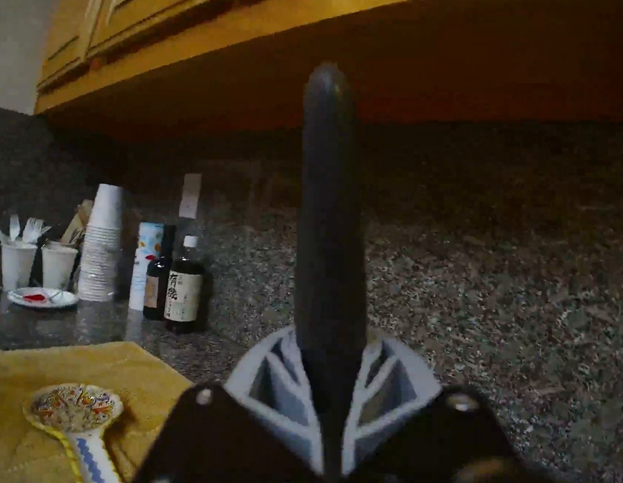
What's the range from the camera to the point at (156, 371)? The estimated depth of the point at (156, 371) from the camera is 54.5 centimeters.
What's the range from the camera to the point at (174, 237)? The estimated depth of the point at (174, 237) from the camera is 84.1 centimeters.
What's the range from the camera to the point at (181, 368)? The estimated depth of the point at (181, 368) from the camera is 59.2 centimeters.
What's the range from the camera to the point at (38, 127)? The estimated depth of the point at (38, 127) from the camera is 94.3 centimeters.
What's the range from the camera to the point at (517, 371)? The estimated depth of the point at (517, 371) from the camera is 44.0 centimeters.
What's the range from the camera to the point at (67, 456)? The estimated depth of the point at (67, 456) from the camera is 30.6 centimeters.
